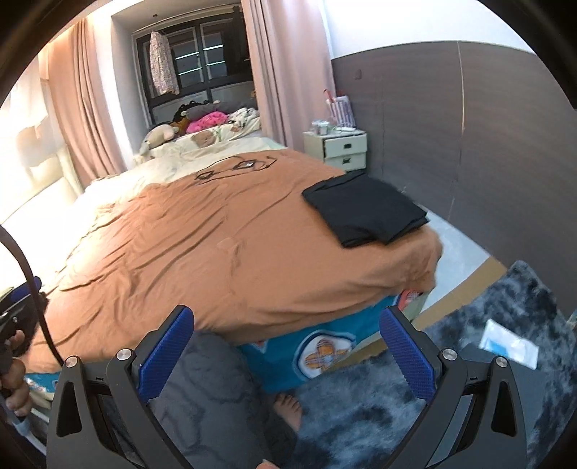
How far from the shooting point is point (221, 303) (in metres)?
0.381

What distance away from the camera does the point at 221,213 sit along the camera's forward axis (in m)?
0.649

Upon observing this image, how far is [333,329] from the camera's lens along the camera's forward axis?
451 mm

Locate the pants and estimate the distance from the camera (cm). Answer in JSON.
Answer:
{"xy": [364, 213], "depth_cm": 49.8}

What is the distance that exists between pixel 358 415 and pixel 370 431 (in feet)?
0.216

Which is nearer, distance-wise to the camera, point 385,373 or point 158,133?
point 385,373

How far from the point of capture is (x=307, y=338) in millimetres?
447

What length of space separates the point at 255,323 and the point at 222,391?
147mm

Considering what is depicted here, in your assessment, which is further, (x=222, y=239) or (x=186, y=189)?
(x=186, y=189)

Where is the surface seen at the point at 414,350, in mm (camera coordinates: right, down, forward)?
(51, 41, 73)

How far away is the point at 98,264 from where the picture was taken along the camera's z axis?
1.785 ft

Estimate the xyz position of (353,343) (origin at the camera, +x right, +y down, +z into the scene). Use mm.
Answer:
(160, 229, 489)

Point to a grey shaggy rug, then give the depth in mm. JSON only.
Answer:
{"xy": [470, 324], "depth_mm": 590}

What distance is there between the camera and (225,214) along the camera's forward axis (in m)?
0.639

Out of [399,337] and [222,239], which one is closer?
[399,337]

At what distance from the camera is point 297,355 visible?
46.0cm

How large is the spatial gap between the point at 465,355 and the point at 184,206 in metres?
1.043

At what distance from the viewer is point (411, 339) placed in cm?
7.9

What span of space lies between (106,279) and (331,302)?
22.91 inches

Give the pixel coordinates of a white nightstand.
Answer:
(337, 148)
